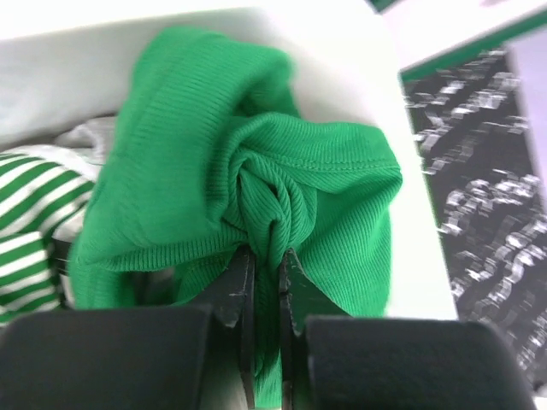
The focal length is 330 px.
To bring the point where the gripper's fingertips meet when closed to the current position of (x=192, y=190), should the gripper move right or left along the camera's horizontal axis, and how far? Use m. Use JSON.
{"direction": "left", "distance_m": 0.026}

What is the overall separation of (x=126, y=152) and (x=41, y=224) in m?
0.09

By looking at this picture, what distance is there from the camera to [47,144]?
0.17m

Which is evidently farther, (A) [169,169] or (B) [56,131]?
(B) [56,131]

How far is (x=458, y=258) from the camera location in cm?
44.6

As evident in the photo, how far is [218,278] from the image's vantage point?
10.1 centimetres

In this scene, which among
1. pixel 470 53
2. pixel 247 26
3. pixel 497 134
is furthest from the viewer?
pixel 497 134

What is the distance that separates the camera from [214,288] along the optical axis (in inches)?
3.69

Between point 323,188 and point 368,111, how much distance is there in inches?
2.55

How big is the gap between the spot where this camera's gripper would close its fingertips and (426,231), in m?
0.09

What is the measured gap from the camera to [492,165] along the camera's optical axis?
0.47m

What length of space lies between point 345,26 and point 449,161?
335 millimetres

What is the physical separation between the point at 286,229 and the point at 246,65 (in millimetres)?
61

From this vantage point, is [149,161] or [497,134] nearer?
[149,161]

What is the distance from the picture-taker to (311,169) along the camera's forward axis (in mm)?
131

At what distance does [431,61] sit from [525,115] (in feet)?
1.18

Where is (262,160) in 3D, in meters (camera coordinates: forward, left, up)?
(0.121, 0.004, 0.017)

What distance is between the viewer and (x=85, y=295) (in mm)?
124

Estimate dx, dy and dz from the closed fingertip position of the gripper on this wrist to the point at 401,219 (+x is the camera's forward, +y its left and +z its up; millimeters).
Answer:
(34, -72, 13)

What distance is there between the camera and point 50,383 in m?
0.03

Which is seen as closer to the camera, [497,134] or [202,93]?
[202,93]

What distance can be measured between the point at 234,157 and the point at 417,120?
0.35 meters

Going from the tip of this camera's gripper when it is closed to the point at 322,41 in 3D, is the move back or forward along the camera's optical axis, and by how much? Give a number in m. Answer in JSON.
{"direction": "forward", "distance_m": 0.021}

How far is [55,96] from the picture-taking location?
146 millimetres

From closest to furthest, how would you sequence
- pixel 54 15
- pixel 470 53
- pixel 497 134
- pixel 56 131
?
pixel 54 15
pixel 56 131
pixel 470 53
pixel 497 134

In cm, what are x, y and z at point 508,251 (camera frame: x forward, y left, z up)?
(49.4, -35.1, -6.5)

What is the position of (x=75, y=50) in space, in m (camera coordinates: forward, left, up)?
(0.118, 0.072, 0.057)
